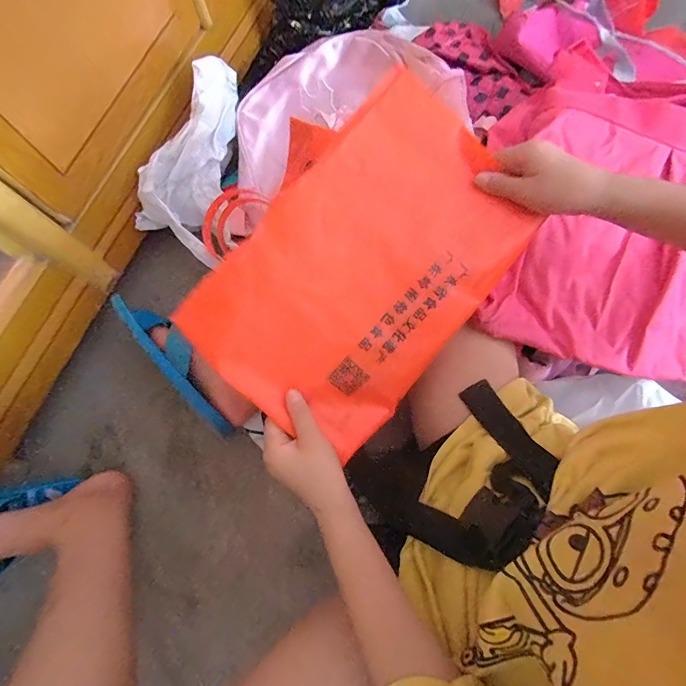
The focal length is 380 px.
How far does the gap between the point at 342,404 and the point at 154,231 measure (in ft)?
1.322

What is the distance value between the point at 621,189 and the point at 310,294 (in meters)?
0.263

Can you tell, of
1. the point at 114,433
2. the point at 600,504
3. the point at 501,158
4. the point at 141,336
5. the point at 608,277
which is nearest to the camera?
the point at 600,504

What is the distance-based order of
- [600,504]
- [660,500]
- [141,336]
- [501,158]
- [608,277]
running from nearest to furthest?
[660,500], [600,504], [501,158], [608,277], [141,336]

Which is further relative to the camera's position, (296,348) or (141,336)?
(141,336)

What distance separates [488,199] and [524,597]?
0.309m

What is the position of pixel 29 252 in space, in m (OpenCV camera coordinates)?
(-0.337, -0.098, 0.417)

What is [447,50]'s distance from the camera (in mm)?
526

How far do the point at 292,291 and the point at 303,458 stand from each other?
142mm

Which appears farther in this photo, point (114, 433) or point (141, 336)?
point (114, 433)

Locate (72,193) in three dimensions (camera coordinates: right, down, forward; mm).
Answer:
(-299, -165, 430)

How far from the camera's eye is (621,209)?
30.1cm

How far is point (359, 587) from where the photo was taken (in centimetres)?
27.6

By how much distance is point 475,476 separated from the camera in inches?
13.35

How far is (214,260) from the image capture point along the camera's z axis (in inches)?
21.00

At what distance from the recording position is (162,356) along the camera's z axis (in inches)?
18.13

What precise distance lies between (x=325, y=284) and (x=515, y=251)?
17.1 cm

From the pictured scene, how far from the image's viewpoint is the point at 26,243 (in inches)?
16.04

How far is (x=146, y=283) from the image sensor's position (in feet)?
1.818

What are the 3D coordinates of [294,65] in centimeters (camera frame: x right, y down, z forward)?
(-7.3, -41.8, 58.0)

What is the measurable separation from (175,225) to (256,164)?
0.160 meters

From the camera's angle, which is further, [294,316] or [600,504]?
[294,316]

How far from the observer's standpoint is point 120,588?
0.374m
